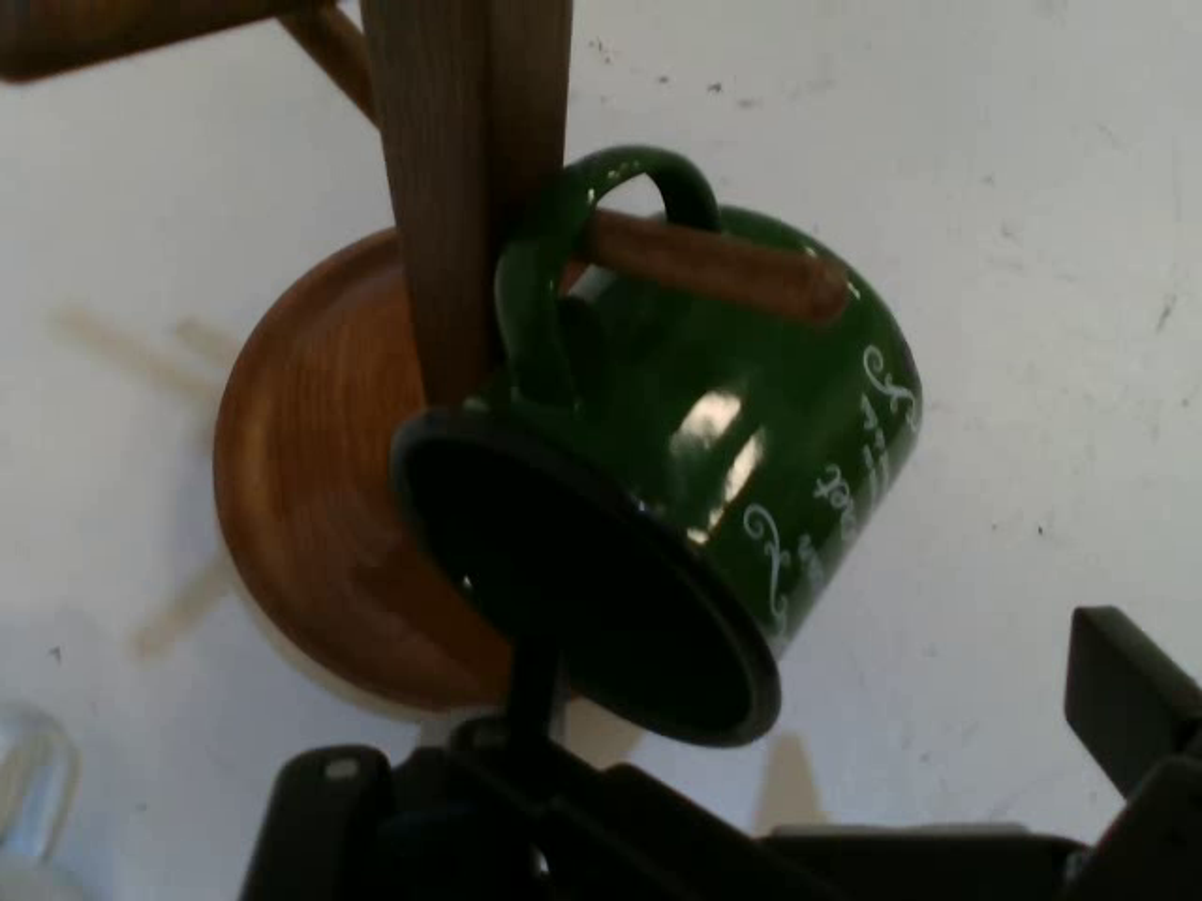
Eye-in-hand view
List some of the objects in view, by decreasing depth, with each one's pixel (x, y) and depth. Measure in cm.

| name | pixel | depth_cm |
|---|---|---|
| clear glass mug | [38, 766] | 29.5 |
| green enamel mug | [654, 485] | 18.5 |
| wooden mug tree | [466, 98] | 16.2 |

